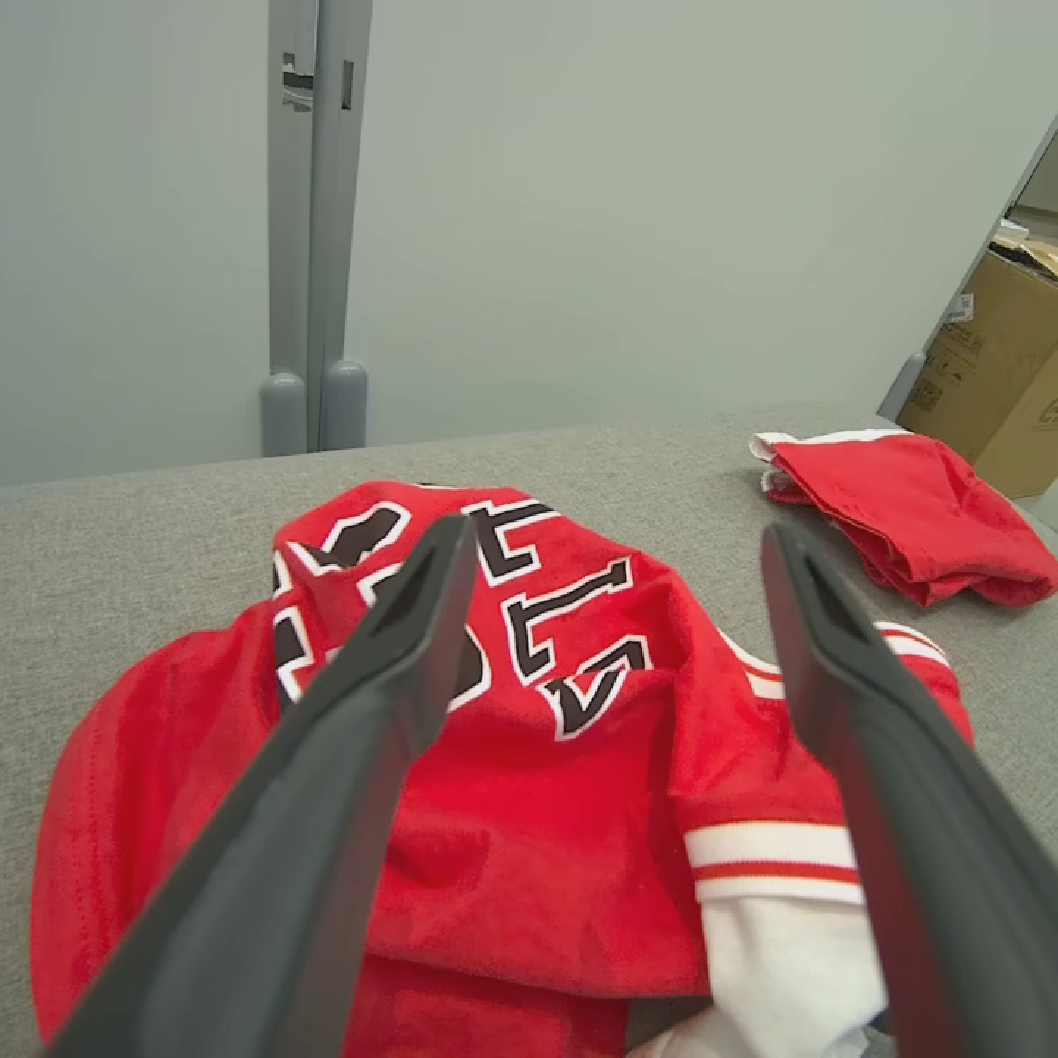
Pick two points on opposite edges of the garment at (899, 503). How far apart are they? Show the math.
Actual size ≈ 15.6 cm
Edges: (814, 436), (1026, 605)
Apparent size = √((1026 − 814)² + (605 − 436)²) = 271 px
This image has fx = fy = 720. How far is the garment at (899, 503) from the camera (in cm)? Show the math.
Depth = focal length × actual size ÷ apparent size = 720 × 15.6 ÷ 271 = 41.4 cm
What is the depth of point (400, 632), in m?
0.082
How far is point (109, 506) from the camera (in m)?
0.313
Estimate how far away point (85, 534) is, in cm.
29.4
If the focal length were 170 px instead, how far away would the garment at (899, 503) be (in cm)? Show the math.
Depth = focal length × actual size ÷ apparent size = 170 × 15.6 ÷ 271 = 9.8 cm
